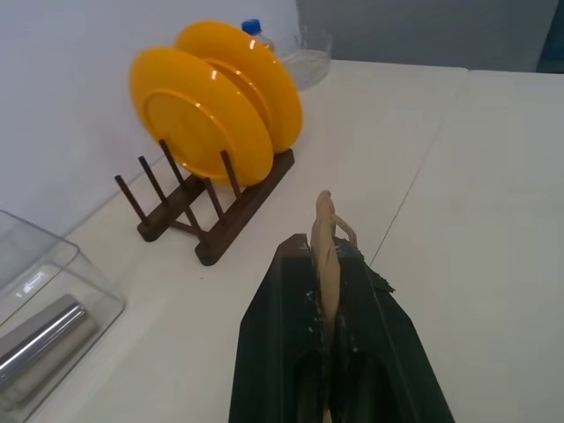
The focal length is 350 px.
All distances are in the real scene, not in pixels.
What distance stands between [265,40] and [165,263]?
36.0cm

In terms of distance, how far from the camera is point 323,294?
68 millimetres

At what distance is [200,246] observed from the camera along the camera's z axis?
1.300 feet

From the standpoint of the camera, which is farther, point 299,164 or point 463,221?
point 299,164

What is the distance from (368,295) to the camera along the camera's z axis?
0.07 metres

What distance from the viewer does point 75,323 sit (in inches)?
13.24

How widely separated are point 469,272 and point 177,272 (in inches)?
11.97

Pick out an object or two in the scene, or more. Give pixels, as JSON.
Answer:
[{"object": "clear box", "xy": [44, 308]}, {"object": "handle strip", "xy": [325, 239]}]

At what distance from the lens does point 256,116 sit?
34.9cm

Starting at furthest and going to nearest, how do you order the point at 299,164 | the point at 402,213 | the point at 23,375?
the point at 299,164, the point at 402,213, the point at 23,375

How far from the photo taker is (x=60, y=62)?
41.9 centimetres

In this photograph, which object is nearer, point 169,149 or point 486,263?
point 486,263

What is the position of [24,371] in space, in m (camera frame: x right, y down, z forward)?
(-0.229, 0.139, 0.307)

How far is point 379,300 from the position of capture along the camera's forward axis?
0.07 m

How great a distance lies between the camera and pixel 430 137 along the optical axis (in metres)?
0.48

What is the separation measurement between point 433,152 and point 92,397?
467 millimetres

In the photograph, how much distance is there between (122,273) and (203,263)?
10.3cm

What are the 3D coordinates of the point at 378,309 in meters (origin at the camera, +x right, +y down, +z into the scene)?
(0.018, 0.018, 0.065)
